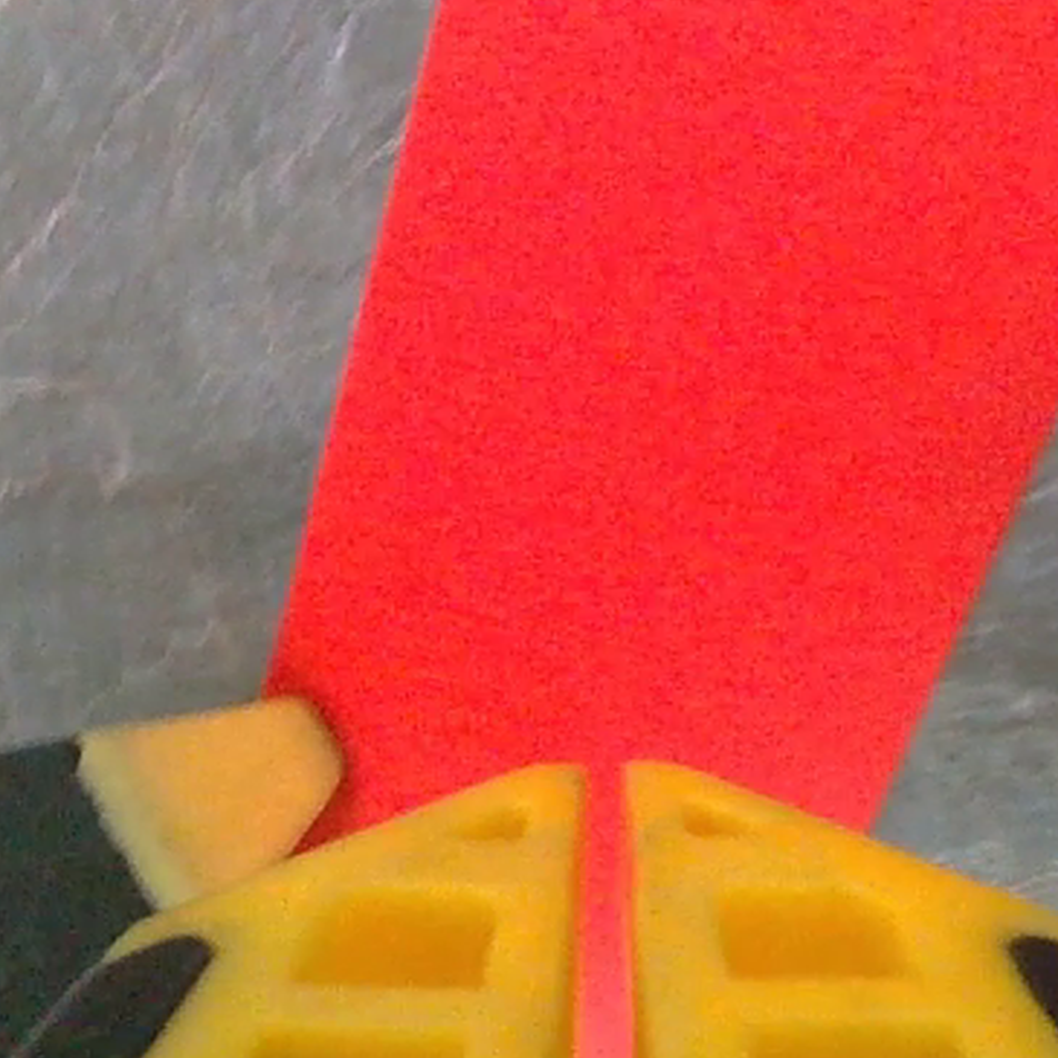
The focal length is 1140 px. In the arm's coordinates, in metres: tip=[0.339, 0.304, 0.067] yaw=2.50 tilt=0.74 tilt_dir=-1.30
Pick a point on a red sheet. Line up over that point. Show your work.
Red sheet: at (839, 10)
Where the gripper would land: (849, 682)
Offset right in the picture: about -0.002 m
Offset up in the picture: about 0.077 m
Picture right, in the arm's axes = (cos(yaw), sin(yaw)) = (cos(2.50), sin(2.50)) = (-0.801, 0.598)
Picture up, in the arm's axes = (-sin(yaw), cos(yaw)) = (-0.598, -0.801)
Move = offset right * picture right + offset up * picture up = -0.002 * (-0.801, 0.598) + 0.077 * (-0.598, -0.801) = (-0.044, -0.063) m
Target = tip + move = (0.339, 0.304) + (-0.044, -0.063) = (0.295, 0.241) m
Length of the move = sqrt((-0.044)^2 + (-0.063)^2) = 0.077 m
Lined up before moving (within 0.02 m)? 0.077 >= 0.02, so no
